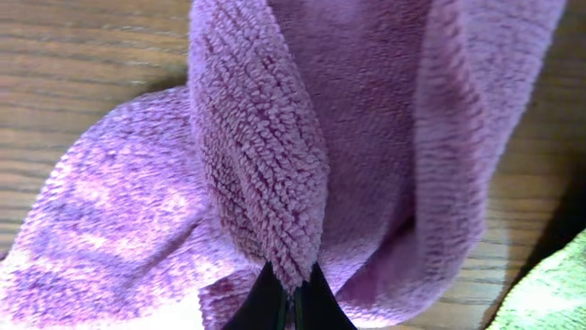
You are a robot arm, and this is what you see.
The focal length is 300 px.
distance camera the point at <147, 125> Approximately 101 mm.
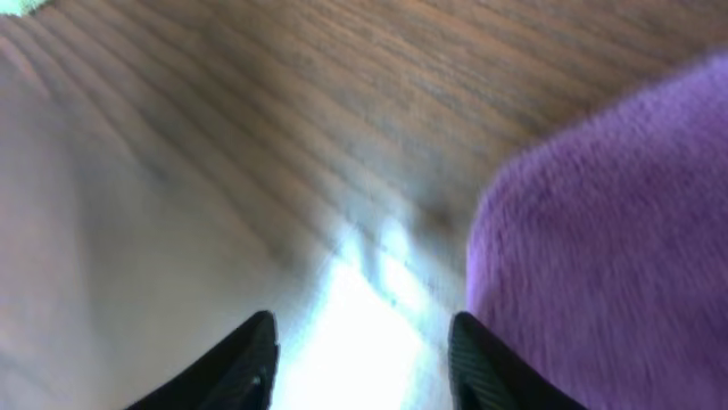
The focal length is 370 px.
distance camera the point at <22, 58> Approximately 203 mm.
